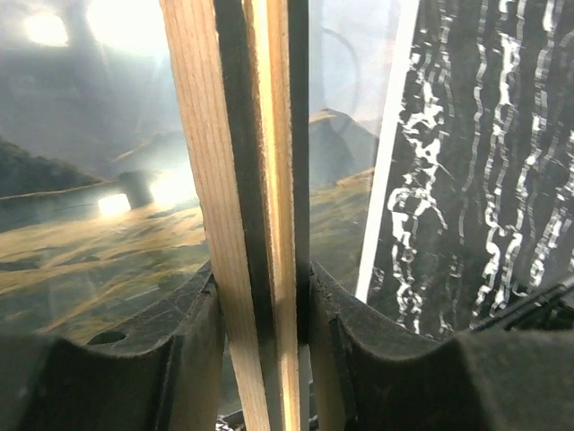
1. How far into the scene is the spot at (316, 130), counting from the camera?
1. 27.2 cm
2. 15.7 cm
1. 27.2 cm
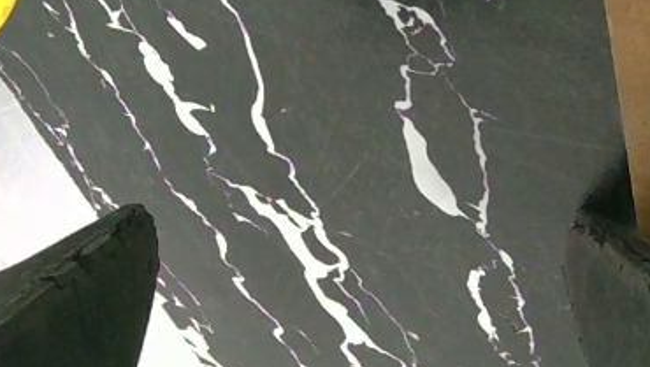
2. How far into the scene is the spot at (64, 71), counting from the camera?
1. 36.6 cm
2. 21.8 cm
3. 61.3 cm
2. 21.8 cm
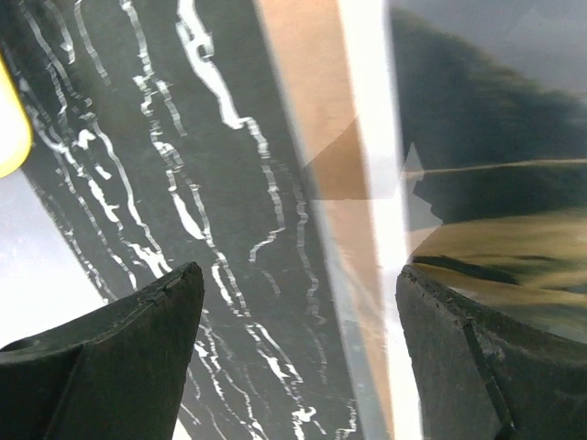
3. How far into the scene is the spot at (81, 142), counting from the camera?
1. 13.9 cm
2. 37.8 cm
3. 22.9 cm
3. 22.9 cm
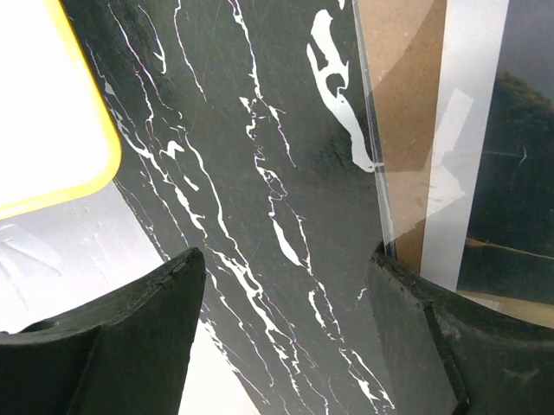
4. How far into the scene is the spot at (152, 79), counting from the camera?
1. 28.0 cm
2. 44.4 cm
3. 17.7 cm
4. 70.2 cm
3. 17.7 cm
